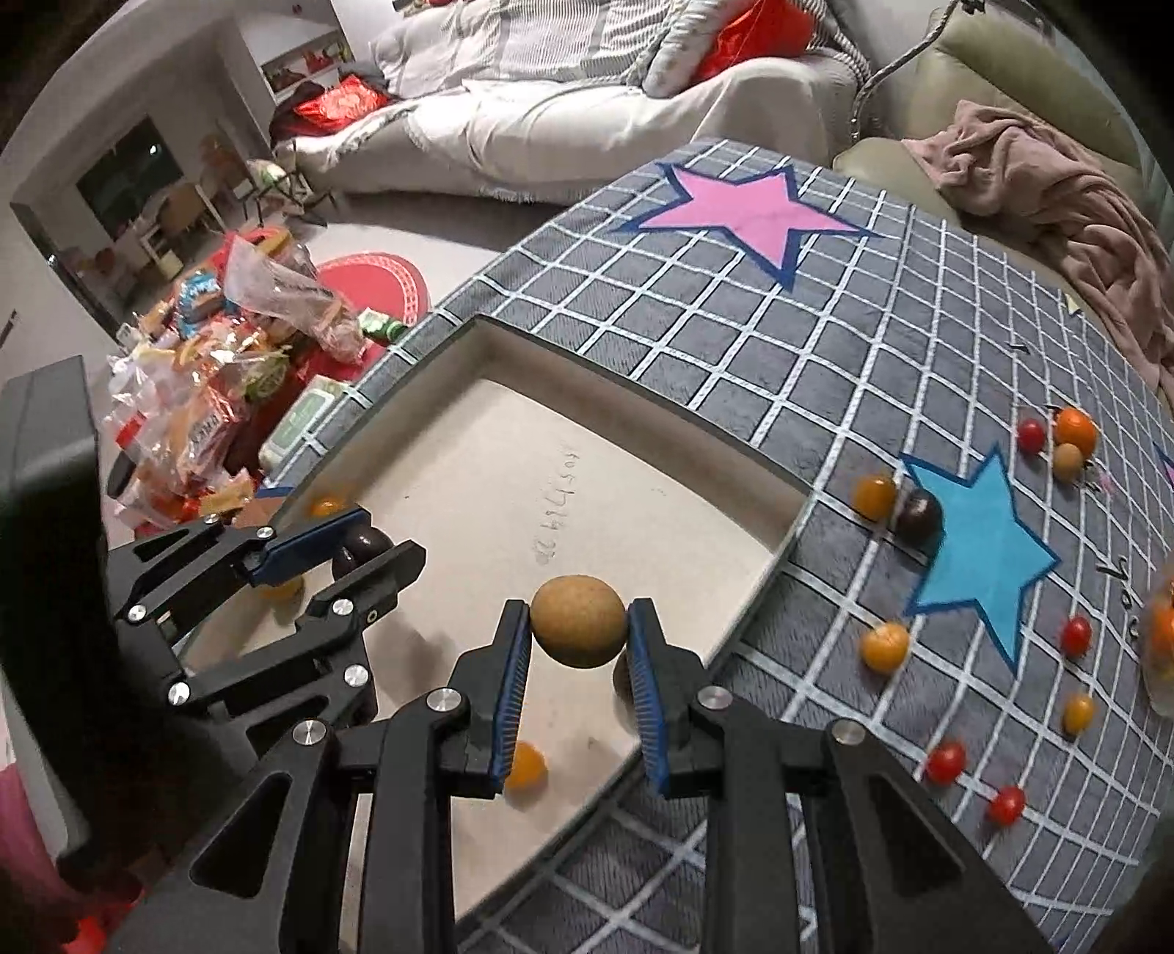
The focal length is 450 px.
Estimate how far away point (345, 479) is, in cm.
23.4
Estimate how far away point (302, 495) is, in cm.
21.7
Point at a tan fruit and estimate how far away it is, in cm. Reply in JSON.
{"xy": [578, 621], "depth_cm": 10.7}
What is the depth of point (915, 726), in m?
0.14
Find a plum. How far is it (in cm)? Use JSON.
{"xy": [919, 514], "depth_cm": 16.5}
